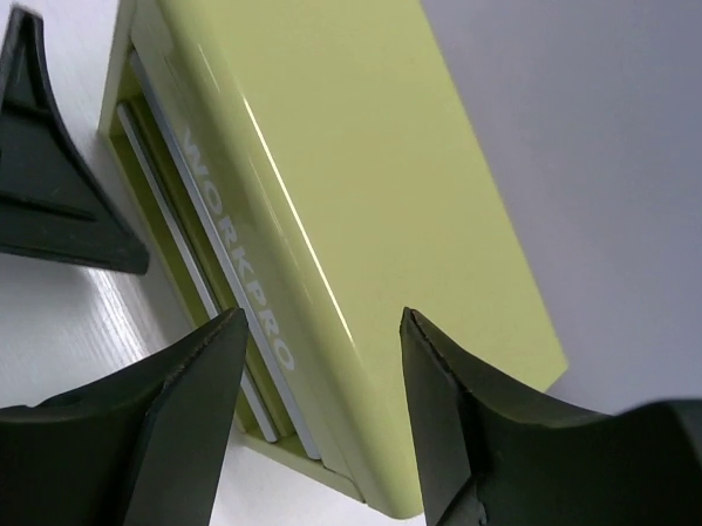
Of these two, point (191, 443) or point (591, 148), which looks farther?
point (591, 148)

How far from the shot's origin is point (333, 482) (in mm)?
240

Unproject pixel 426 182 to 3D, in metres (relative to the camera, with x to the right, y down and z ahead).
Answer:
(0.038, -0.041, 0.236)

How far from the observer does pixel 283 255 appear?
0.196 meters

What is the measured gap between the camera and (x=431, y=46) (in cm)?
25.7

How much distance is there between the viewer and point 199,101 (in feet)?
0.641

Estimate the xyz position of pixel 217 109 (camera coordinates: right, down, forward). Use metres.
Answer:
(-0.056, -0.064, 0.191)

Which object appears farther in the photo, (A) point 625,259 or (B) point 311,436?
(A) point 625,259

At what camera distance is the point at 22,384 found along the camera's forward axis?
0.296m

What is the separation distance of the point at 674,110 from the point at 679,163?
1.67 inches

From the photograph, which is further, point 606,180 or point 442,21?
point 442,21

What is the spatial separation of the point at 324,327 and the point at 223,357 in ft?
0.261

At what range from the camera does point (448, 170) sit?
24.7 cm

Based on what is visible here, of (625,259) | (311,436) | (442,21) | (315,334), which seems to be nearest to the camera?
(315,334)

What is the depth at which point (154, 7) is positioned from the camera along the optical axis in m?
0.196

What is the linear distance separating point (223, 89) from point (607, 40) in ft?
1.126

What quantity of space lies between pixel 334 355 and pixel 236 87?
4.74 inches

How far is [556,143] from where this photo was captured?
0.446 metres

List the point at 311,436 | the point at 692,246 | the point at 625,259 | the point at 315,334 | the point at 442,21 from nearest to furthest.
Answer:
the point at 315,334
the point at 311,436
the point at 692,246
the point at 625,259
the point at 442,21

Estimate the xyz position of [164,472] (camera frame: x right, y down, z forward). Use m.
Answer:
(-0.034, 0.038, 0.081)

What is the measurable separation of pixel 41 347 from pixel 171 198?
138mm

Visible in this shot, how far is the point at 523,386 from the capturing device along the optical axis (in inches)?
3.48

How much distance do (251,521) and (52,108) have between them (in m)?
0.322
